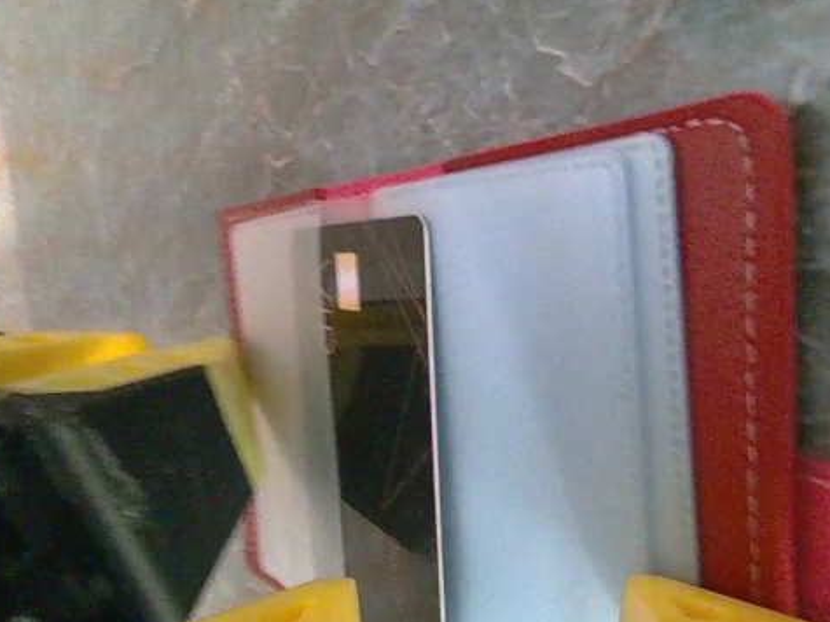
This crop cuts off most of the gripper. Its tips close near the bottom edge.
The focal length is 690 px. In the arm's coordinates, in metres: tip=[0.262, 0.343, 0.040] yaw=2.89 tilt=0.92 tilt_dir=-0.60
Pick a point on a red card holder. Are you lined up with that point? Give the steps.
Red card holder: pixel (726, 339)
Going straight down, the gripper lands at: (566, 574)
Gap right in the image ≈ 0.021 m
Gap up in the image ≈ 0.037 m
Image right, in the arm's axes = (cos(yaw), sin(yaw)) = (cos(2.89), sin(2.89)) = (-0.969, 0.249)
Image up, in the arm's axes = (-sin(yaw), cos(yaw)) = (-0.249, -0.969)
Move = gap right * image right + gap up * image up = 0.021 * (-0.969, 0.249) + 0.037 * (-0.249, -0.969) = (-0.030, -0.031) m
Target = tip + move = (0.262, 0.343) + (-0.030, -0.031) = (0.232, 0.312) m
Length of the move = sqrt((-0.030)^2 + (-0.031)^2) = 0.043 m
Lined up (within 0.02 m)? 0.043 >= 0.02, so no
